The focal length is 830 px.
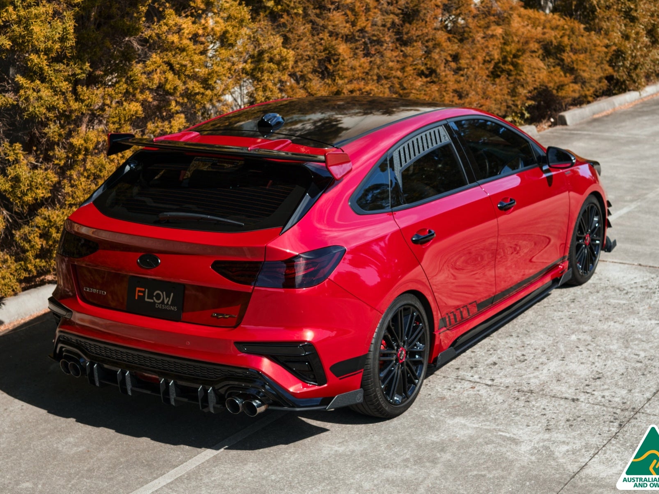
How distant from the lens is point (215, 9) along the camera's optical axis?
816cm

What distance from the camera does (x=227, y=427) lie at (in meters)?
4.68

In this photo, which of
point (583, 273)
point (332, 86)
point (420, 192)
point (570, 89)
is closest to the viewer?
point (420, 192)

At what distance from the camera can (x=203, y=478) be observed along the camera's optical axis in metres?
4.09

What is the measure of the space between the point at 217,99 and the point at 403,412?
452 cm

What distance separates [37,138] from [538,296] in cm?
430

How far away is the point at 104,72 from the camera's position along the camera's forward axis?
722 cm

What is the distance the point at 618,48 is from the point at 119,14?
12763mm

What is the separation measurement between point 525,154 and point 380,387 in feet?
7.95

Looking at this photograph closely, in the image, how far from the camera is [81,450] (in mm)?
4432

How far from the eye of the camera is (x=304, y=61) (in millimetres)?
10053

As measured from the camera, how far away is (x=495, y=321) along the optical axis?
5.57 metres

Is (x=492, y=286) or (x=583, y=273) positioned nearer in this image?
(x=492, y=286)

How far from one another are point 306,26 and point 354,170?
5914mm

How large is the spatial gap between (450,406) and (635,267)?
324 cm

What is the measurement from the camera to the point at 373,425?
463 centimetres

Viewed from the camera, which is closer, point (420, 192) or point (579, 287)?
point (420, 192)

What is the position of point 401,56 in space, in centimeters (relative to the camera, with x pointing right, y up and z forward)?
(99, 262, 1137)

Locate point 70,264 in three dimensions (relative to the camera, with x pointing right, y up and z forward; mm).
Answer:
(-1432, -99, 4560)

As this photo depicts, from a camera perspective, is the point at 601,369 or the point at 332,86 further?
the point at 332,86

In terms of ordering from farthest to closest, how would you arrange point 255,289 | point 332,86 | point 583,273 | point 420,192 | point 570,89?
1. point 570,89
2. point 332,86
3. point 583,273
4. point 420,192
5. point 255,289

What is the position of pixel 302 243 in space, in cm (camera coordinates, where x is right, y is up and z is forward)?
(-13, 2, 401)

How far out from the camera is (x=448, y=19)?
12411 mm
